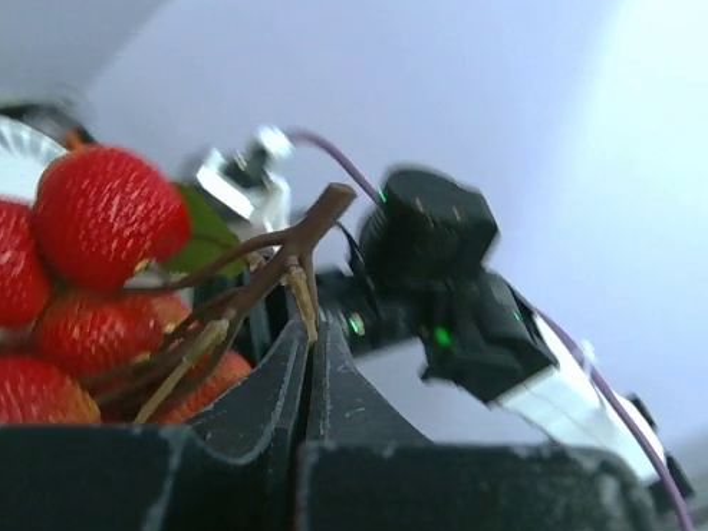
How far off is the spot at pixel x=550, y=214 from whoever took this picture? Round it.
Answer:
77 cm
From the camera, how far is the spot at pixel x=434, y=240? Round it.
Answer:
31 cm
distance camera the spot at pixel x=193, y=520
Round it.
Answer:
4 cm
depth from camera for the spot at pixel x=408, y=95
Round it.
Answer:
78 cm
